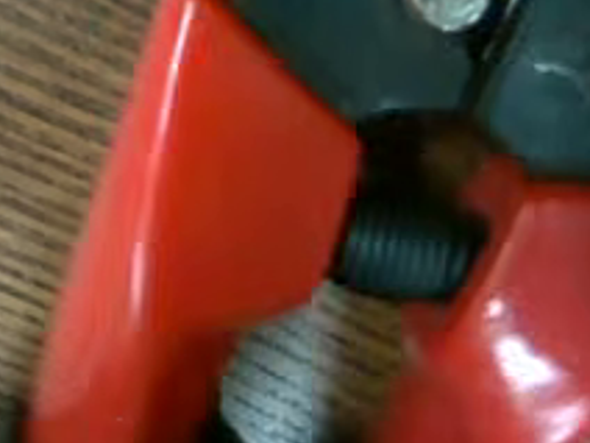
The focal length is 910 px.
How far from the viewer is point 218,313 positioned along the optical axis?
0.249 ft

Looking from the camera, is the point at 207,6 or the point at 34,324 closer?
the point at 207,6

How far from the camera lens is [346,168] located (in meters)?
0.073

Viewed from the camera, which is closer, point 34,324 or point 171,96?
point 171,96

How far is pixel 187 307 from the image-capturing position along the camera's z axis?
0.247 feet

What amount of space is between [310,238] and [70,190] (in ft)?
0.082

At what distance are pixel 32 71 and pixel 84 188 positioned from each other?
0.013 metres

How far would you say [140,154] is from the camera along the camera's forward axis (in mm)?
71

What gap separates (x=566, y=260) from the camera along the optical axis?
3.11 inches

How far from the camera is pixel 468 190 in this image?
81 millimetres

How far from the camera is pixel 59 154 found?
8.4 cm

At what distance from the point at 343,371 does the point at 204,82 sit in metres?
0.041

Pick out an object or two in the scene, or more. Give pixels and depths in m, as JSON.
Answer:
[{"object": "cutters", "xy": [507, 260], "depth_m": 0.079}]

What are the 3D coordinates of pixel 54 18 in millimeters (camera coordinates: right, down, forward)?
(-21, -18, 78)

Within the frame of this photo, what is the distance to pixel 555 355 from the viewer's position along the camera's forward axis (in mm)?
83

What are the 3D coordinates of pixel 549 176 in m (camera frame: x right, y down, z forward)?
(0.020, -0.004, 0.079)
